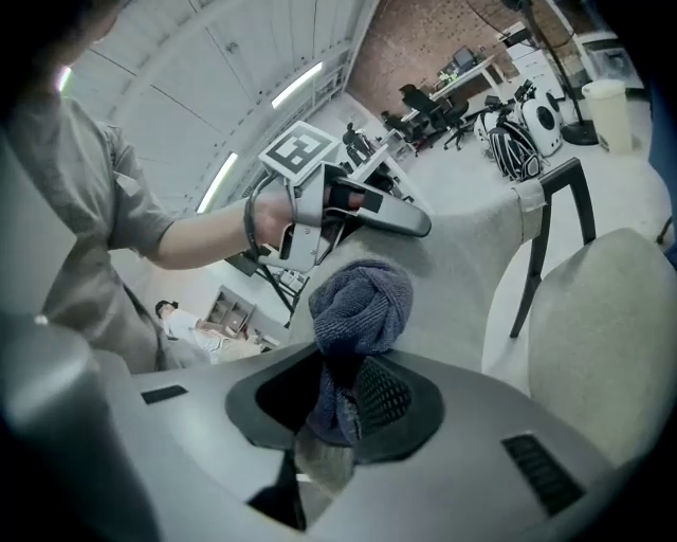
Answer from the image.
Operator: Which of these two is further from the camera: the cloth at [359, 301], point [209, 297]?
Robot: point [209, 297]
Operator: How far apart are point [427, 230] and the cloth at [359, 301] in real space, point to point, in centimetres? Roughly is fine. Digits only.
Robot: 11
Operator: Given 6 centimetres, is point [427, 230] nearer the camera than that?
Robot: no
Operator: Which object has the greater depth, point [254, 162] or point [352, 147]?
Robot: point [254, 162]
Operator: How far back from the lens is point [473, 188], in centimetres? Roughly is fine. Digits only.
Robot: 116
